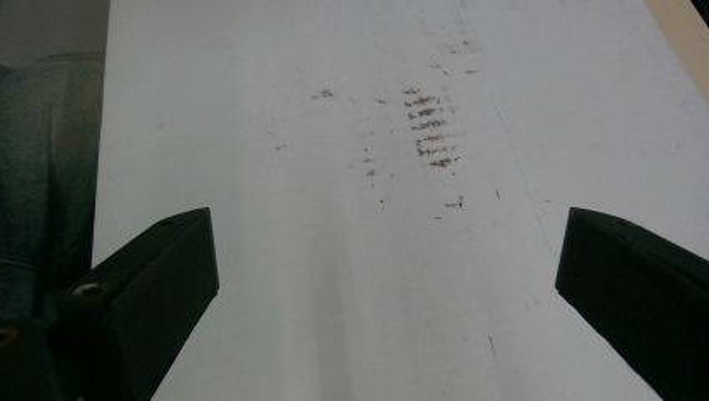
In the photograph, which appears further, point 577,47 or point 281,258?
point 577,47

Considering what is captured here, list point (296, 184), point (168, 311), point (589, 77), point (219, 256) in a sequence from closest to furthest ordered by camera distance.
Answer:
point (168, 311) → point (219, 256) → point (296, 184) → point (589, 77)

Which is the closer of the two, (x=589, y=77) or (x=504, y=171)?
(x=504, y=171)

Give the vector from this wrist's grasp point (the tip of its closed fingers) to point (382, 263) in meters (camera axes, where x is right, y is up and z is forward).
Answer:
(0.010, -0.035, 0.130)

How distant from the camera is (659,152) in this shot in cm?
30.2

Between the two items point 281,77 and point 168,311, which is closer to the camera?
point 168,311

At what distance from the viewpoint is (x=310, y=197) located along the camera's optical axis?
25.3 cm

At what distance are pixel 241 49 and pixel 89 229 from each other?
27.1 centimetres

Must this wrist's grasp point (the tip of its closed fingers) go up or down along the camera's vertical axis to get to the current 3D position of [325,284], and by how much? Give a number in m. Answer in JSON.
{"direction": "down", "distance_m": 0.048}

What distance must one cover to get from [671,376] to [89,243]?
479 millimetres

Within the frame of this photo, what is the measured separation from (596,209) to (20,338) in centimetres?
32.3

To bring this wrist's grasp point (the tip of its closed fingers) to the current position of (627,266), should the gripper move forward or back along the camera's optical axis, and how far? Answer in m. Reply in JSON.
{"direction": "back", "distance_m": 0.038}

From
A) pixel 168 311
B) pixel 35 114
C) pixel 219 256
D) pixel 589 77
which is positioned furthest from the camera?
pixel 35 114

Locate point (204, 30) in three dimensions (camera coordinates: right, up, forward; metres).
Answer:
(-0.121, 0.138, 0.294)

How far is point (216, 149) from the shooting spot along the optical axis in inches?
10.17

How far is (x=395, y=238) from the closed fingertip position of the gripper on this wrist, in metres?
0.140

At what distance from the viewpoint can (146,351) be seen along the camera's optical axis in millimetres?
65

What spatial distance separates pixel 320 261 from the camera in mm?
238

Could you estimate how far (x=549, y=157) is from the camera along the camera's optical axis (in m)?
0.287

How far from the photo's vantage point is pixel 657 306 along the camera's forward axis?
0.225 ft

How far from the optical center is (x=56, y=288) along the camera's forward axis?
368 mm

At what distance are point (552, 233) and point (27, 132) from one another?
0.489m

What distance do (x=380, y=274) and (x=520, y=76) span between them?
0.216 m

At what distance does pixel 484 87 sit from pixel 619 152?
0.123 m

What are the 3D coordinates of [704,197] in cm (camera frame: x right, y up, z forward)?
(28.2, 0.2, 29.0)

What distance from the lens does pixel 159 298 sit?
0.069 metres

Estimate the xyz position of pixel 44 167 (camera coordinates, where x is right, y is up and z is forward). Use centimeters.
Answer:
(-31.2, 3.2, 36.4)
